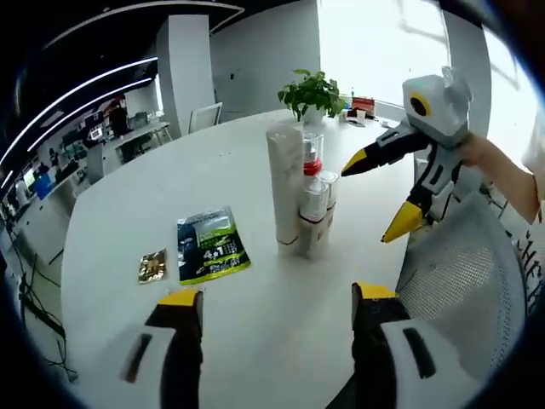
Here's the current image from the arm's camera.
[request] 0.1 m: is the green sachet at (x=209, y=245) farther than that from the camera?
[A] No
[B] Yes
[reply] B
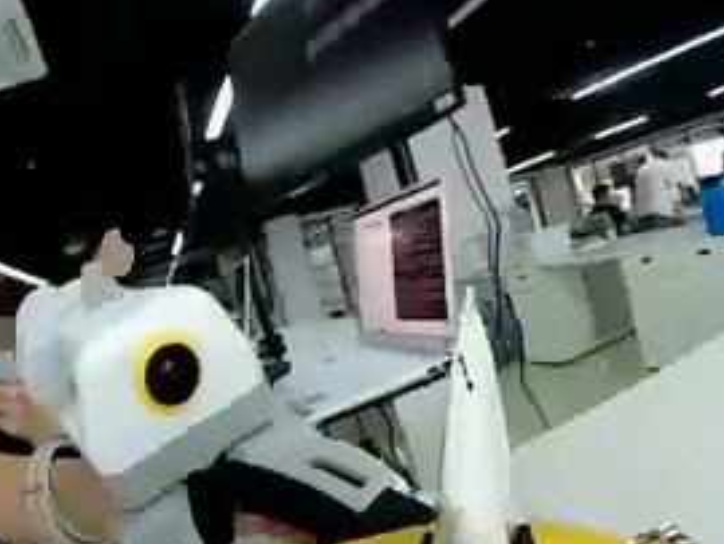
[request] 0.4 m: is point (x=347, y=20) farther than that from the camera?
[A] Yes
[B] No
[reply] A
